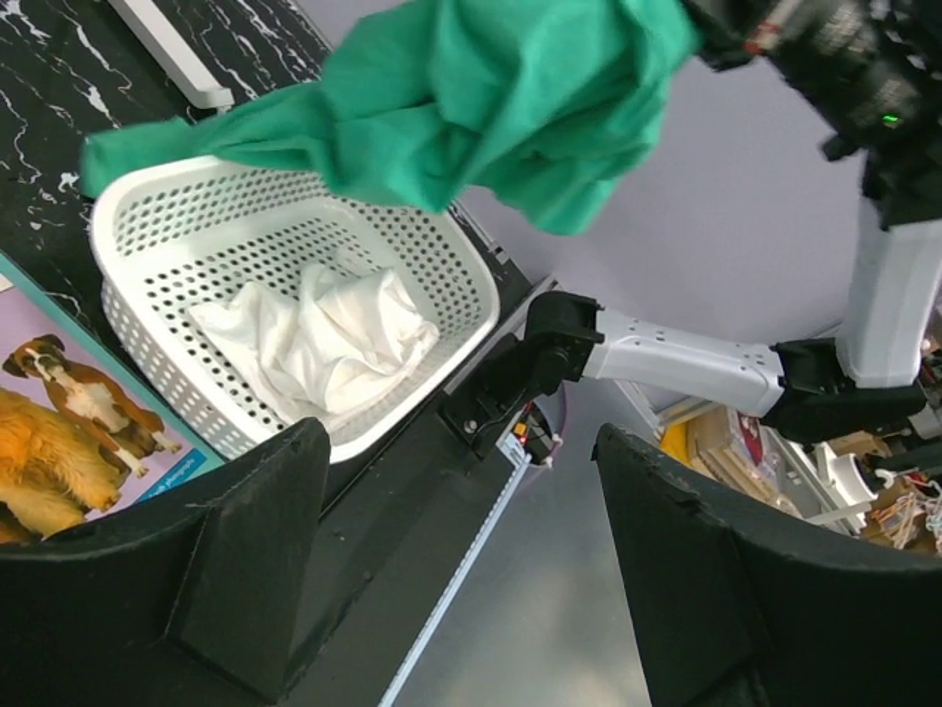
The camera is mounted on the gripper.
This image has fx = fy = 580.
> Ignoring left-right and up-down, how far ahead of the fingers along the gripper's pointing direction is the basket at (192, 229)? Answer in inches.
Close to 12 in.
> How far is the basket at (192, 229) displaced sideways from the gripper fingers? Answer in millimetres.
232 mm left to line up with the basket at (192, 229).
